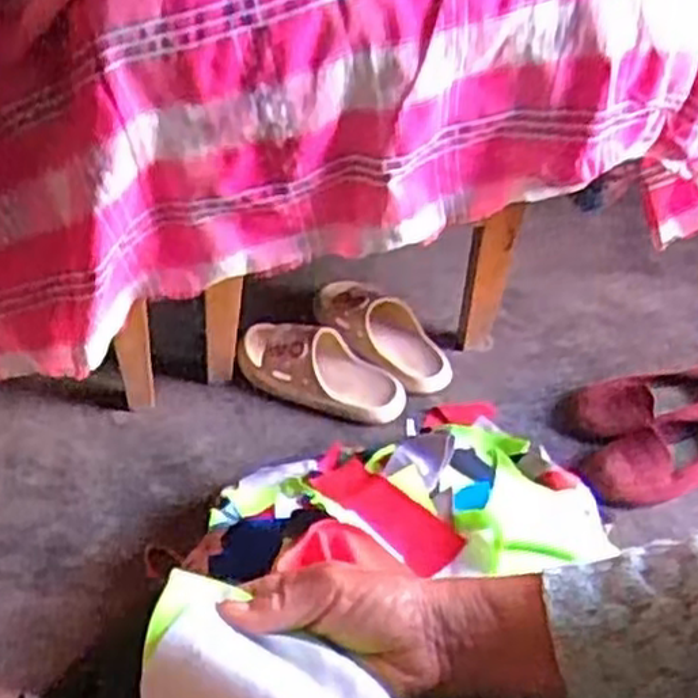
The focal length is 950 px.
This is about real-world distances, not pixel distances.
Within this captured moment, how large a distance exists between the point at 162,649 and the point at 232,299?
726 mm

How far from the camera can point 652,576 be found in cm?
46.3

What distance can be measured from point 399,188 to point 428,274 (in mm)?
431

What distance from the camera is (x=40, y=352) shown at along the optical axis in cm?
97.5

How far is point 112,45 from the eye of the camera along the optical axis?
752mm

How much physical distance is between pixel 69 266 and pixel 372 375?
416 millimetres

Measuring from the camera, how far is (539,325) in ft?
4.37

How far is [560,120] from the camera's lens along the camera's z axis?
2.847 ft

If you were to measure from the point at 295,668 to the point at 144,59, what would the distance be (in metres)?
0.52

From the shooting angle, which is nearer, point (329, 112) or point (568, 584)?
point (568, 584)

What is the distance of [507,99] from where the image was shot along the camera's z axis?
861 mm

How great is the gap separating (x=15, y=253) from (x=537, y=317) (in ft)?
2.42

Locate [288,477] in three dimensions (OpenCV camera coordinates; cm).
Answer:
(-6.4, 13.7, 100.9)

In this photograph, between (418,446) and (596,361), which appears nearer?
(418,446)

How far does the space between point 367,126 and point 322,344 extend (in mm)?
393

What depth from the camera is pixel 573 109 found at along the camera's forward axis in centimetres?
86.1

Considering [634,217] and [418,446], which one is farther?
[634,217]

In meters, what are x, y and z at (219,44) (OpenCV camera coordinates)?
(-0.103, -0.243, 0.761)

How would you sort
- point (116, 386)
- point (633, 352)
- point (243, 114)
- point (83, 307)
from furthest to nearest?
point (633, 352) → point (116, 386) → point (83, 307) → point (243, 114)

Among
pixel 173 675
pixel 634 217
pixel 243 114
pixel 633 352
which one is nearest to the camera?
pixel 173 675

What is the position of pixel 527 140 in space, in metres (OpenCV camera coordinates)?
(0.163, -0.190, 0.880)

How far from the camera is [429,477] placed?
994mm

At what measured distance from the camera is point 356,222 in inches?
34.98
